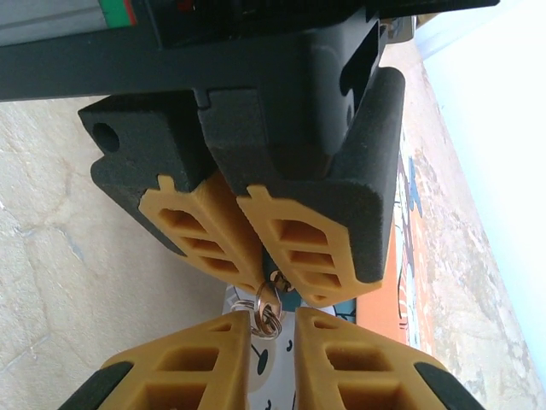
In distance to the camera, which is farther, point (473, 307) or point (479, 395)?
point (473, 307)

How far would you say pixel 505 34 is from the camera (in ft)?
1.84

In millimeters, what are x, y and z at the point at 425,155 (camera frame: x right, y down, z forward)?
(210, -65, 455)

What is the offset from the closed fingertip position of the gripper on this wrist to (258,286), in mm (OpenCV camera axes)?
(-4, -9, 4)

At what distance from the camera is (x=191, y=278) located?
18.9 cm

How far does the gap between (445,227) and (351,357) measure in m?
0.41

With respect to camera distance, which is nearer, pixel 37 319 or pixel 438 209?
pixel 37 319

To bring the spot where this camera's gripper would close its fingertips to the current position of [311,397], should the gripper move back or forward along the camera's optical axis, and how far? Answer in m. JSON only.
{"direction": "back", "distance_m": 0.036}

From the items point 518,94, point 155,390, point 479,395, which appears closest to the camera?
point 155,390

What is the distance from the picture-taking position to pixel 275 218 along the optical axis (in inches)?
2.47

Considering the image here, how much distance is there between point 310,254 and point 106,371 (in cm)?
4.7

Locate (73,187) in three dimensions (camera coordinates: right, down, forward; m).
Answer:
(-0.096, -0.008, 0.162)

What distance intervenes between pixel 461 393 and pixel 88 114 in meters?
0.08

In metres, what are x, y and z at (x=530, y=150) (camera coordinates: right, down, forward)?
(0.429, -0.086, 0.551)

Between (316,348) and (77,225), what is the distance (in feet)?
0.45

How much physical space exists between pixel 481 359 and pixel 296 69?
1.560ft

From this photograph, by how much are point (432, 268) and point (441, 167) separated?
0.570 ft

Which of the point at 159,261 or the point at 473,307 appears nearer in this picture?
the point at 159,261

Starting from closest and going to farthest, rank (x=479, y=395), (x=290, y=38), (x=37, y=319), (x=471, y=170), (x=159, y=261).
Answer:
(x=290, y=38) → (x=37, y=319) → (x=159, y=261) → (x=479, y=395) → (x=471, y=170)

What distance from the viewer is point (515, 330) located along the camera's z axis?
492mm

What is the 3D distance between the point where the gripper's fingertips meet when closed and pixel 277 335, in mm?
7

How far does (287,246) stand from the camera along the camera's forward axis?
7.2 centimetres

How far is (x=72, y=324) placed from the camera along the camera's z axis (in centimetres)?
14.7

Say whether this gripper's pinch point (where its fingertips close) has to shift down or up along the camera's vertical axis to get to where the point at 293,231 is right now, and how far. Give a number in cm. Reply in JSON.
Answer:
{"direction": "up", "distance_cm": 2.8}

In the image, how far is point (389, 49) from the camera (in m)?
0.48

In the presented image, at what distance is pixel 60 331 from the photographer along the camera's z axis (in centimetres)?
14.3

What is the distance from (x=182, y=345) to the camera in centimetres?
7.2
